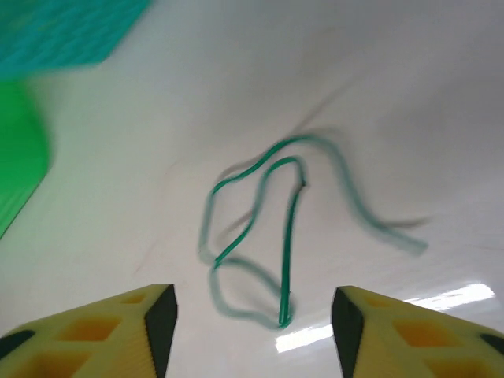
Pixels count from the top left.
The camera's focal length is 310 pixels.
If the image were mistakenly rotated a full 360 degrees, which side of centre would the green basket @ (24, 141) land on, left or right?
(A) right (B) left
(B) left
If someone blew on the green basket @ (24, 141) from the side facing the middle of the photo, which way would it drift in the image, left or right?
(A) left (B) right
(A) left
